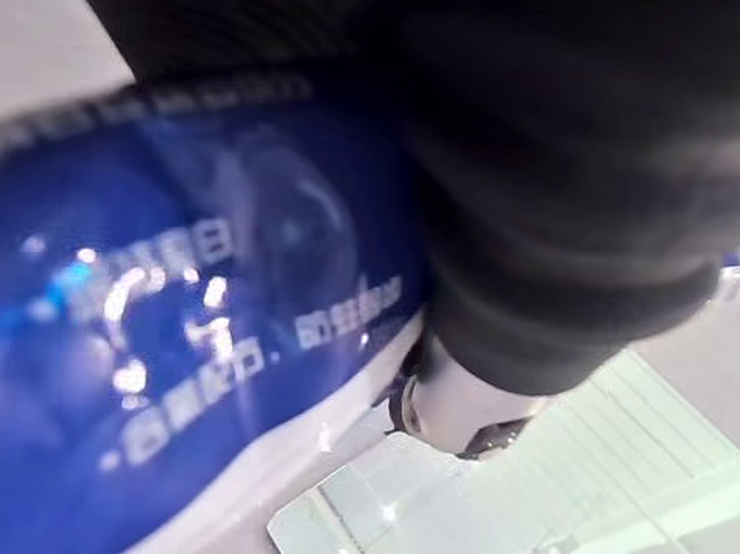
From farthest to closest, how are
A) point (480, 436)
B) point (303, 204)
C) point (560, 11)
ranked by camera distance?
point (480, 436), point (303, 204), point (560, 11)

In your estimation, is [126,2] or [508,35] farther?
[126,2]

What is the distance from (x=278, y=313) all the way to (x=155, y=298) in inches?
0.69

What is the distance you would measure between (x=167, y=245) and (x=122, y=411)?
0.022 meters

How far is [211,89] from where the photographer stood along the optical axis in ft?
0.189

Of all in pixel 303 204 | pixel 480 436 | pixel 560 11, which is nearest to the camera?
pixel 560 11

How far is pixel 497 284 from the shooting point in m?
0.075

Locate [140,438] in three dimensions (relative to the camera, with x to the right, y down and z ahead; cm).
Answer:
(-3.0, 2.1, 6.2)

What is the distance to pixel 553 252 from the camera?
0.070m

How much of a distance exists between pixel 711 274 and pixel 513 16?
51mm

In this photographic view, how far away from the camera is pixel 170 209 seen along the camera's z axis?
2.39 inches

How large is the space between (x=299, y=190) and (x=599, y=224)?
4.2cm

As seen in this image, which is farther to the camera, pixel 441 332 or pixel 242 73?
pixel 441 332

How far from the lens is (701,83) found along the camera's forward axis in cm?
5.3

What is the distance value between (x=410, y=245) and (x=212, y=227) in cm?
3.1

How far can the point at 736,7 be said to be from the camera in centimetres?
4.7

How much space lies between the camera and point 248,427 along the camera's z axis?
7.4cm

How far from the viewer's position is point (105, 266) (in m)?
0.058

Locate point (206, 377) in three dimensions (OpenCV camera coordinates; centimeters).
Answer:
(-2.3, 1.4, 6.7)

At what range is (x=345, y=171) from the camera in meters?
0.072

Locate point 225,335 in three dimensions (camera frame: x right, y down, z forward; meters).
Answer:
(-0.021, 0.009, 0.069)

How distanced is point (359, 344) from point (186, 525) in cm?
3.8

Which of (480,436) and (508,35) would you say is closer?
(508,35)
